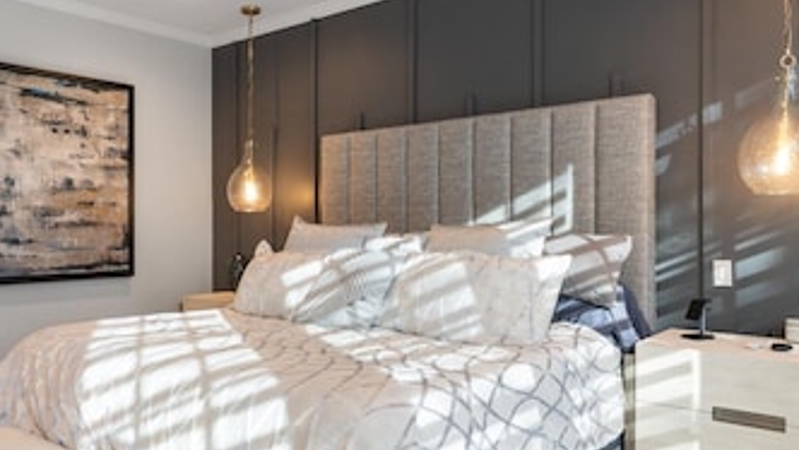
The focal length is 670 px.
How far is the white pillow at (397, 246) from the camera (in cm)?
352.9
